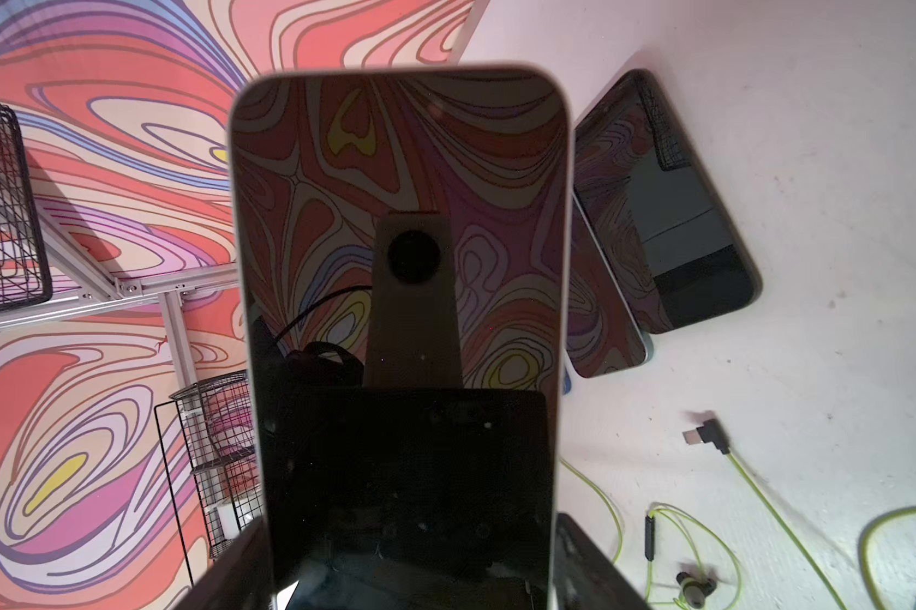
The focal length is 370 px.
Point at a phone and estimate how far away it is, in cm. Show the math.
Position in the image: (678, 262)
Endpoints: (598, 101), (706, 319)
Apparent size = sqrt((706 - 598)^2 + (319 - 101)^2) = 243 px
True size: about 15.2 cm
Distance from the camera = focal length * true size / apparent size = 370 * 15.2 / 243 = 23.1 cm
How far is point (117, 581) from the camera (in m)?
0.569
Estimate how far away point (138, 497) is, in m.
0.597
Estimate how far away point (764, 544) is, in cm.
22.8
